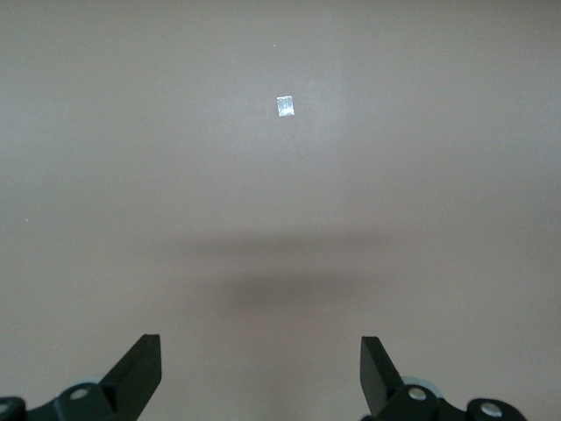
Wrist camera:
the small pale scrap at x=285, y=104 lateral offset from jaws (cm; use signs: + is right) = 1.3
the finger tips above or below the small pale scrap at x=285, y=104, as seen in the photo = below
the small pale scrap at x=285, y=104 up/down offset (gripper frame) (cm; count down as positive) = -20.0
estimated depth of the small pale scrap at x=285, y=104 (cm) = 53.0
